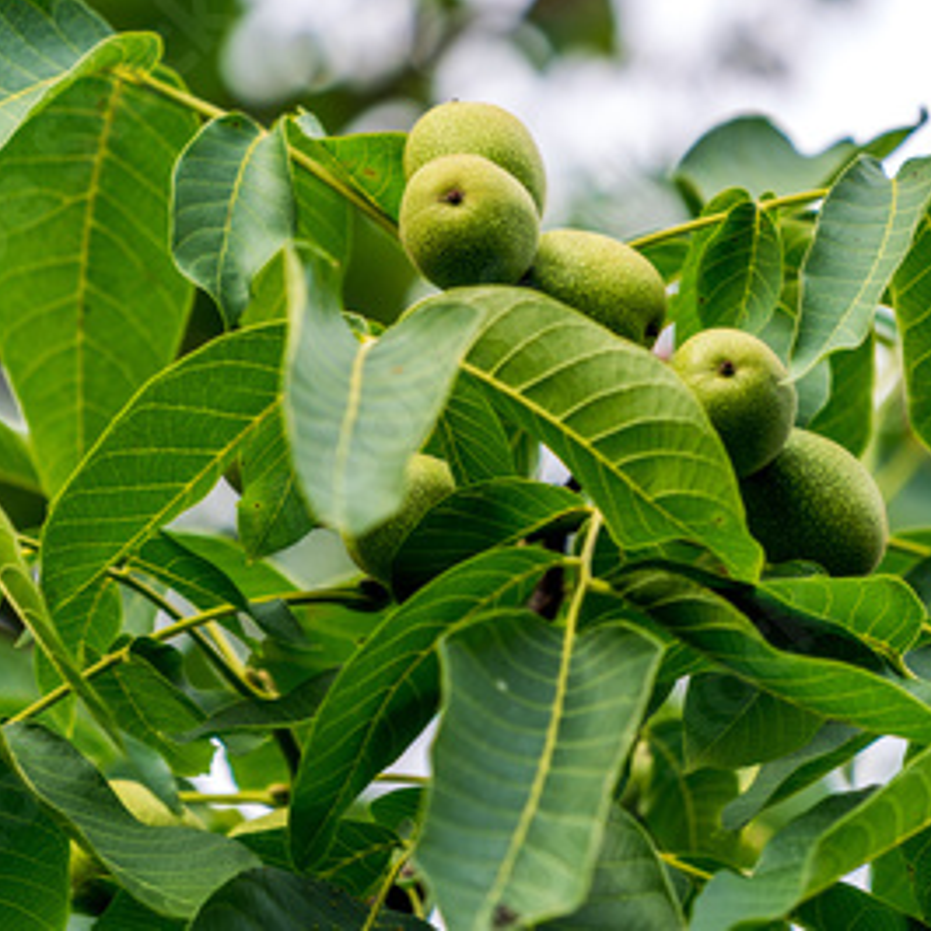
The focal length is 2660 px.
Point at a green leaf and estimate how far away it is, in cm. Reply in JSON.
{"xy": [82, 260], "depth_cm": 86.7}
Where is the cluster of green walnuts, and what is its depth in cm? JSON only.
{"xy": [628, 299], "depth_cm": 73.6}
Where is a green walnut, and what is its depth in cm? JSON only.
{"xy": [817, 509], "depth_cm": 72.1}
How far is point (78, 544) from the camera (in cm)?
66.5
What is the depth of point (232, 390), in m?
0.66
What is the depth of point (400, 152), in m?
0.78
